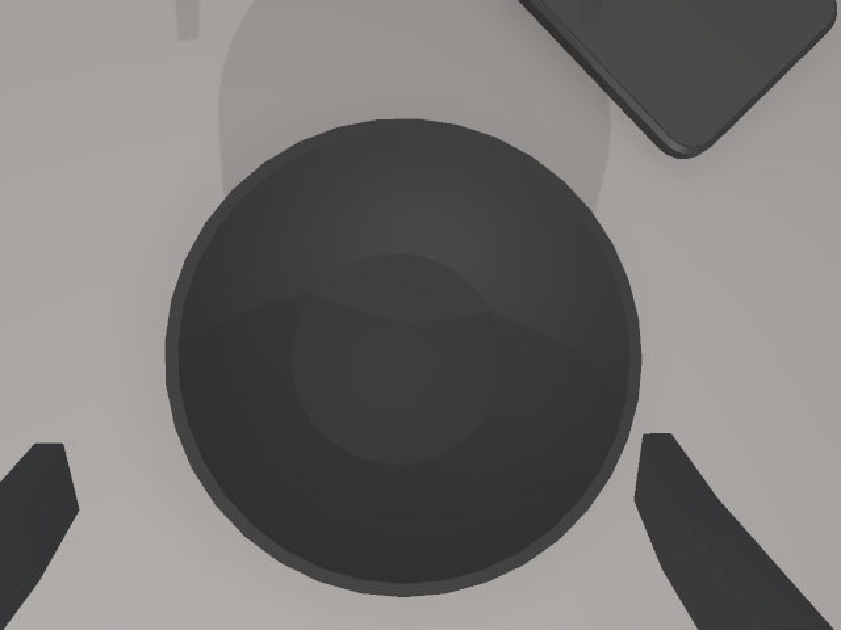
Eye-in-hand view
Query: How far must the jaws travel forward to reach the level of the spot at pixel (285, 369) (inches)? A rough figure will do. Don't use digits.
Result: three inches
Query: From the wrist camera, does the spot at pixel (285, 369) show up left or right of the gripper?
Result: left
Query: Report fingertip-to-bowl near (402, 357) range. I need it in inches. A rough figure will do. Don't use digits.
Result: three inches
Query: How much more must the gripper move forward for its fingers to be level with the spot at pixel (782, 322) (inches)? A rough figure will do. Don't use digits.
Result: four inches
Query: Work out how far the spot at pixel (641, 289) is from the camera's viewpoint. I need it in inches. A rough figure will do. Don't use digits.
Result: nine inches
